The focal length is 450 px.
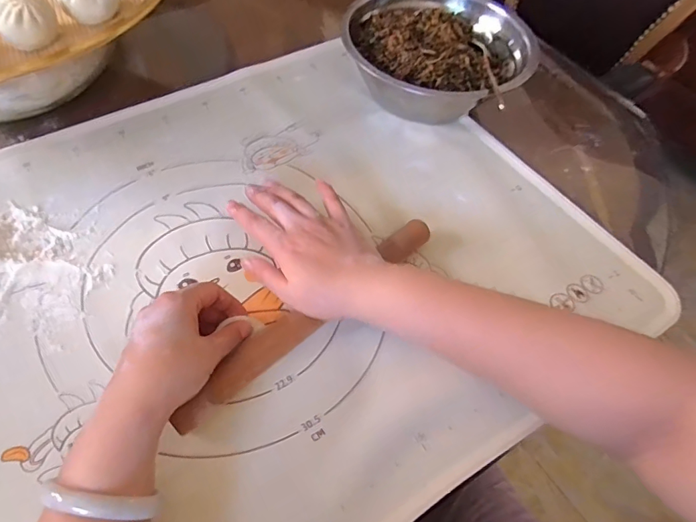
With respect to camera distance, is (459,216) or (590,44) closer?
(459,216)

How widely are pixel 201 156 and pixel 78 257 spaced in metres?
0.165

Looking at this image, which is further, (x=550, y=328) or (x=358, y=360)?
(x=358, y=360)

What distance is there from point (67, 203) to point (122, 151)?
0.084m

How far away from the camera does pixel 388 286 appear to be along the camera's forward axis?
325mm

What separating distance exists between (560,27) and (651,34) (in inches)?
8.01

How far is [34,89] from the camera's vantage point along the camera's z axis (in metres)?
0.421

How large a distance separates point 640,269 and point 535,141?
0.186 metres

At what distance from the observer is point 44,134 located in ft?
1.530

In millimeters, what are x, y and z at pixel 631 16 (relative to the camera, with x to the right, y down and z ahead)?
(535, -459, 977)

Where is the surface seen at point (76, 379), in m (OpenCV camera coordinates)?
(-0.211, 0.092, 0.318)

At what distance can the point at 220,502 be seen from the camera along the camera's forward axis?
0.279 m

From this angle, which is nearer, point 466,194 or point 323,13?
point 466,194

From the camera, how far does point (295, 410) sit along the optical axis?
1.075ft

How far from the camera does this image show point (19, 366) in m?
0.317

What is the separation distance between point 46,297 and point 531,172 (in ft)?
1.593

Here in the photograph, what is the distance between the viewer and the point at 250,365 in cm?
33.3

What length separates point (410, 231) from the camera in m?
0.411

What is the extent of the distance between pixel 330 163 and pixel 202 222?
0.481 feet

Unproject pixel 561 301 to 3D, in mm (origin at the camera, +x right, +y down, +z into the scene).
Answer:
(186, 39, 413)

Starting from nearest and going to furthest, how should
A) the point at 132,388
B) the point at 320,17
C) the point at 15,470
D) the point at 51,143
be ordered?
1. the point at 132,388
2. the point at 15,470
3. the point at 51,143
4. the point at 320,17

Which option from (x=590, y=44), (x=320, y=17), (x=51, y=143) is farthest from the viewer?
(x=590, y=44)

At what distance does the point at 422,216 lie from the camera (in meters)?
0.454
